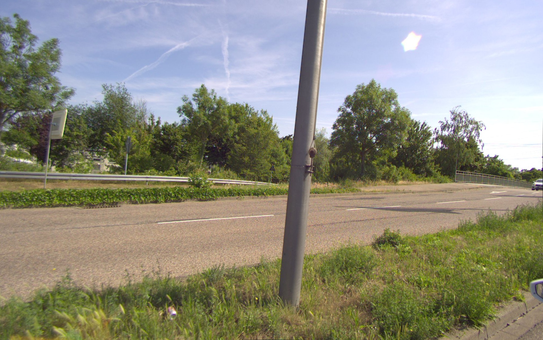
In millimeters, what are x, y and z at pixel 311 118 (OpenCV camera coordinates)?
(331, -451, 2450)

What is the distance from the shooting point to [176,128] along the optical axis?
26603mm

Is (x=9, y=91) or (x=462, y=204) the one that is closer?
(x=462, y=204)

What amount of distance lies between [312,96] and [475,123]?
36.3m

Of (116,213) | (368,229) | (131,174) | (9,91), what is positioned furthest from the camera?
(131,174)

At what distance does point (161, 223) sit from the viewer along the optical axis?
6251mm

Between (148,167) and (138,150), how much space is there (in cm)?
135

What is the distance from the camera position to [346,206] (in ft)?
32.4

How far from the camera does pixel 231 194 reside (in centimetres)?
1101

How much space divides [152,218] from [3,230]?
105 inches

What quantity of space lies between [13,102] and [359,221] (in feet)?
52.1

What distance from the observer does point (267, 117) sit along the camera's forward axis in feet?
191

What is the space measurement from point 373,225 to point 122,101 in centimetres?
3609

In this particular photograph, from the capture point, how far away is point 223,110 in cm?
2145

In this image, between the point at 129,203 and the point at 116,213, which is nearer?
the point at 116,213

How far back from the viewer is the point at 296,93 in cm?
244

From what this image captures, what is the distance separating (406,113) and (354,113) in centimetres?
377

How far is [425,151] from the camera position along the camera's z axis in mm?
29451

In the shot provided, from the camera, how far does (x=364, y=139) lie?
20.3m

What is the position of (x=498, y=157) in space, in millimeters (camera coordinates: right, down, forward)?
(39676, -2491, 49088)

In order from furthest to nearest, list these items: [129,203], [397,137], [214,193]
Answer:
[397,137]
[214,193]
[129,203]

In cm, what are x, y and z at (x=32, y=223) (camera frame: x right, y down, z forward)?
(-515, 106, 594)

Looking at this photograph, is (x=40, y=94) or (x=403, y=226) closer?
(x=403, y=226)
